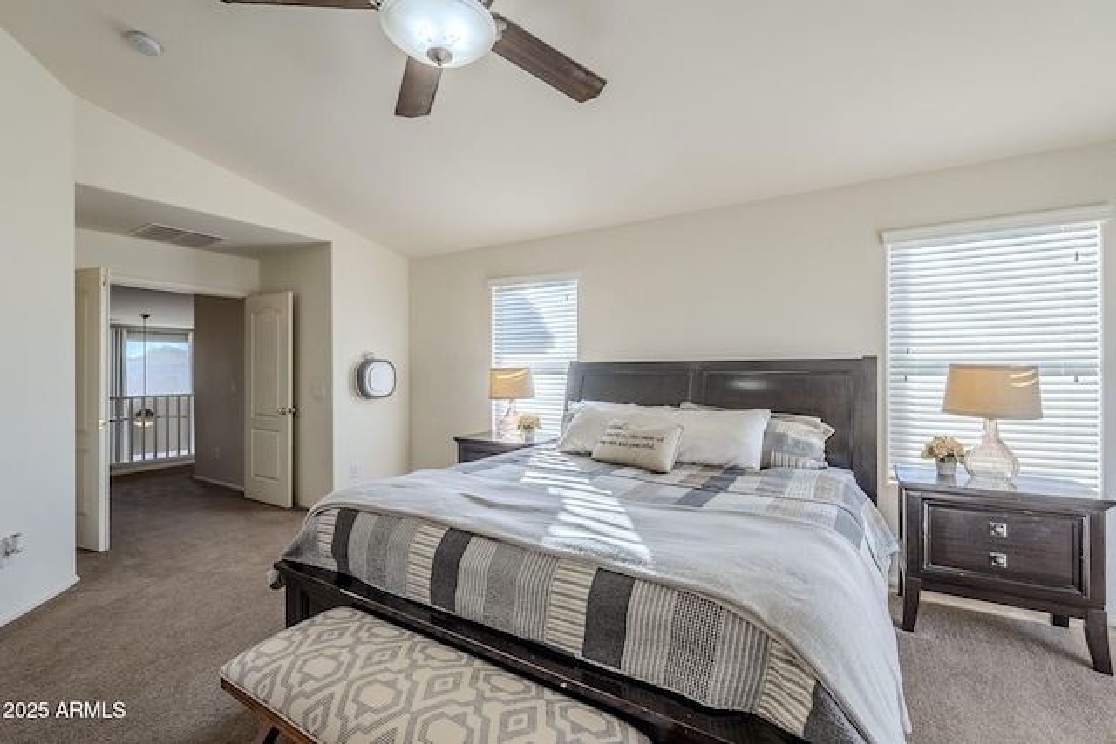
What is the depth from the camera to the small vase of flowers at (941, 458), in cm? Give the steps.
Opposite edges: (925, 442), (960, 464)
True size across the view ≈ 20.5 cm
Size in pixels = √((960 − 925)² + (464 − 442)²) = 41 px
Focal length ≈ 510 px
Distance from the camera = focal length × true size / size in pixels = 510 × 20.5 / 41 = 255.0 cm
